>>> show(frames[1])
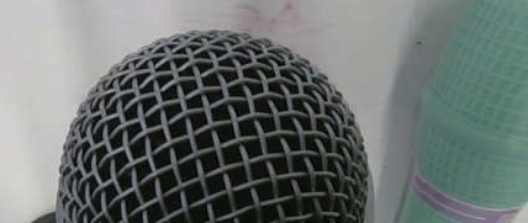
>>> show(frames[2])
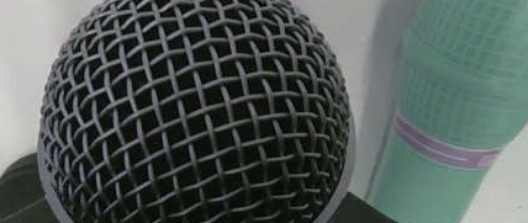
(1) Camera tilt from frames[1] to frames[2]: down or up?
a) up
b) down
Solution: b
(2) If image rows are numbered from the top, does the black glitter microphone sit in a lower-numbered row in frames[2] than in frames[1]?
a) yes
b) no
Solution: a
